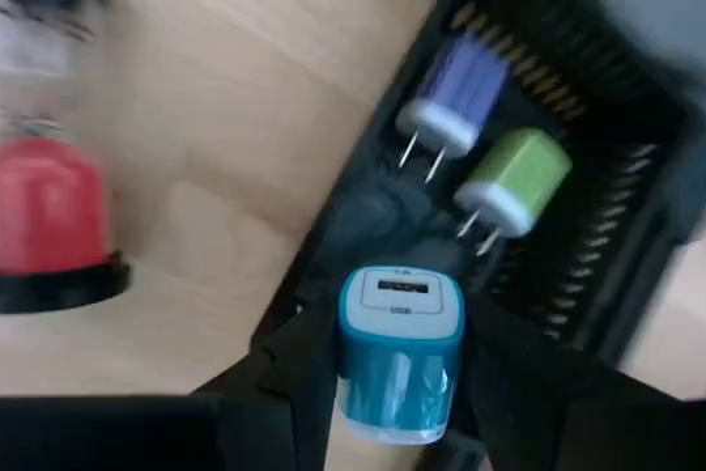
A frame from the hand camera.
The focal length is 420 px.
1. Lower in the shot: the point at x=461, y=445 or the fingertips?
The point at x=461, y=445
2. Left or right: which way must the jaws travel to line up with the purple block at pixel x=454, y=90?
Right
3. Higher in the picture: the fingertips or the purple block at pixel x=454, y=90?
The purple block at pixel x=454, y=90
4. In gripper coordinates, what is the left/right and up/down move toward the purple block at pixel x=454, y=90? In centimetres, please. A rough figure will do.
Right 3 cm / up 5 cm
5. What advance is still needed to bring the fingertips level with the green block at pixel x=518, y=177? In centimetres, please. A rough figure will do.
8 cm
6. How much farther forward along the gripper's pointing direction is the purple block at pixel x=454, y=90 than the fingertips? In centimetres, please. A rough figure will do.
7 cm
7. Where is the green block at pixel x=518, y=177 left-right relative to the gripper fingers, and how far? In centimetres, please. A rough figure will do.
Right 6 cm
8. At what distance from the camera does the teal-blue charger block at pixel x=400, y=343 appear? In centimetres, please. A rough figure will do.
8 cm
